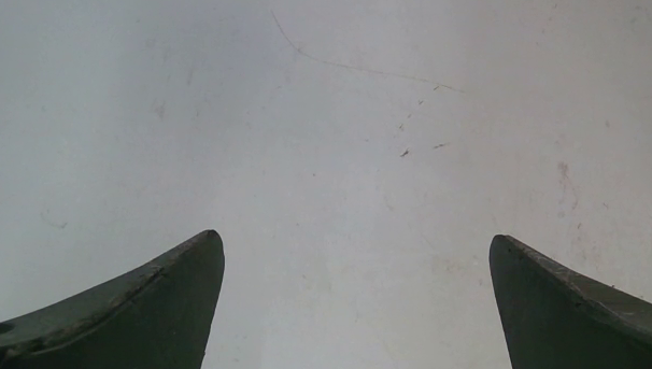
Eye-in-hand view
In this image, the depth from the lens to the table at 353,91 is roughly 13.7 inches.
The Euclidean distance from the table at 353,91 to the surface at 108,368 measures 11.4 inches.
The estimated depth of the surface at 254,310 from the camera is 12.3 inches.
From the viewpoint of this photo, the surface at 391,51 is 14.2 inches away.
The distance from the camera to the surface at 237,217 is 12.5 inches.
